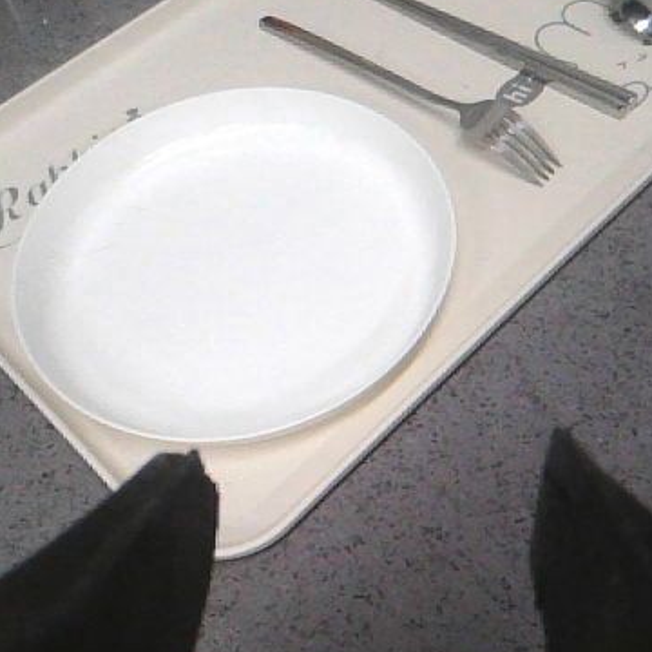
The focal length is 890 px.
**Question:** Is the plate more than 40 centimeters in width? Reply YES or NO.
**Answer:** NO

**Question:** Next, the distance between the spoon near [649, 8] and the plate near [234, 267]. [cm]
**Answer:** 24.5 centimeters

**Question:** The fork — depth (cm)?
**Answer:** 39.8 centimeters

